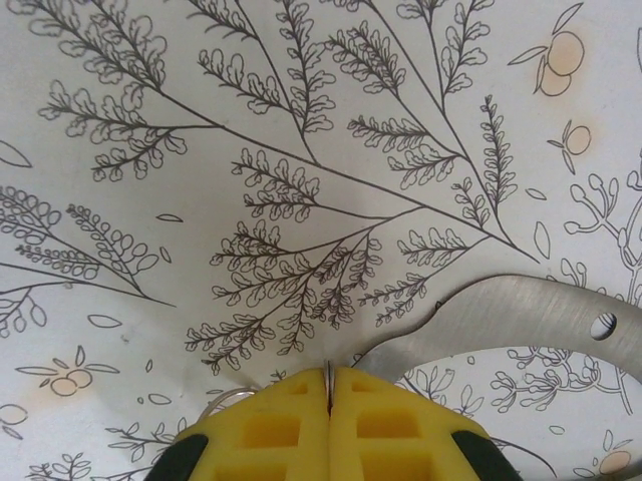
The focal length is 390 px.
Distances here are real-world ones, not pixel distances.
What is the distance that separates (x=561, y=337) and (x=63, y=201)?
13.1cm

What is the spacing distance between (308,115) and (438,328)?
63 millimetres

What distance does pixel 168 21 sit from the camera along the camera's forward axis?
2.71 inches

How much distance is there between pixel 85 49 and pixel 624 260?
139 millimetres

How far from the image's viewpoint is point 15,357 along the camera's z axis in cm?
8.2

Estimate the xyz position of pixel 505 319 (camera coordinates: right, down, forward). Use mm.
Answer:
(50, 22, 107)

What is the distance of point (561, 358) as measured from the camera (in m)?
0.116

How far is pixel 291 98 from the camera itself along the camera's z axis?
77 mm

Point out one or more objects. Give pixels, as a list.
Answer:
- keyring (226, 395)

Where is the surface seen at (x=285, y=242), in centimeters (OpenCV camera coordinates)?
(-0.8, 0.0, 8.7)

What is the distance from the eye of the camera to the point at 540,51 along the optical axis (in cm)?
8.5

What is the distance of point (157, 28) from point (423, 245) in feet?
0.232

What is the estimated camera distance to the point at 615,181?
0.328 ft

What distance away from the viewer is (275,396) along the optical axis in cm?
7.7

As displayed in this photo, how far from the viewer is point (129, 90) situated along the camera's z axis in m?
0.071

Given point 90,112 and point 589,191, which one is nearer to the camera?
point 90,112

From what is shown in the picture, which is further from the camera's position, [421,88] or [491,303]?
[491,303]
